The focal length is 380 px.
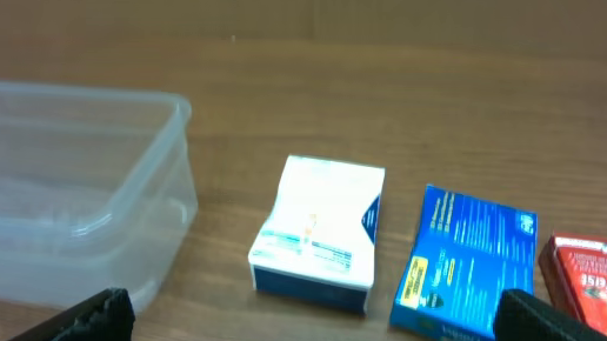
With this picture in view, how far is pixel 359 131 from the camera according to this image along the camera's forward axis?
0.41m

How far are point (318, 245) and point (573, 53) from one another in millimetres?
519

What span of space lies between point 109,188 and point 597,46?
2.111 ft

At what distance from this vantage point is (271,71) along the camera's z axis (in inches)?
20.66

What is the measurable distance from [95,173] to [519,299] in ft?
1.17

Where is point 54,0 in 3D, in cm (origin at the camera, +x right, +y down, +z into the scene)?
(-42.6, -29.1, 65.2)

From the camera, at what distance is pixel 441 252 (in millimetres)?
251

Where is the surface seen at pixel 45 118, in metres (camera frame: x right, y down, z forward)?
(-0.215, -0.044, 0.318)

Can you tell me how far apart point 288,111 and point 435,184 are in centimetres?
18.9

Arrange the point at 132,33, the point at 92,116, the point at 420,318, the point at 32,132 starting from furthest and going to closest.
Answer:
1. the point at 132,33
2. the point at 32,132
3. the point at 92,116
4. the point at 420,318

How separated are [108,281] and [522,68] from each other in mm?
541

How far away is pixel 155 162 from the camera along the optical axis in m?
0.23

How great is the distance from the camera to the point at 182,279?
0.915 ft

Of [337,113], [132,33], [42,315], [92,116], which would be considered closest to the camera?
[42,315]

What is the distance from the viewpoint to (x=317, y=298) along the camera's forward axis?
0.833 feet

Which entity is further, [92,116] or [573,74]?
[573,74]

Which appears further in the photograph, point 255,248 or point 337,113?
point 337,113

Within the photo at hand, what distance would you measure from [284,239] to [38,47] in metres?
0.59

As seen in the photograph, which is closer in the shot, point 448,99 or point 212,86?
point 448,99

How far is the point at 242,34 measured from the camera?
62.2 cm

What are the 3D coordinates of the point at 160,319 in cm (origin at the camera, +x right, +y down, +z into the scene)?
(-9.6, 10.0, 25.6)

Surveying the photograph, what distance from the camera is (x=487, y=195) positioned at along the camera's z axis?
1.097 feet

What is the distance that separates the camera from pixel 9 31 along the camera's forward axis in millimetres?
667
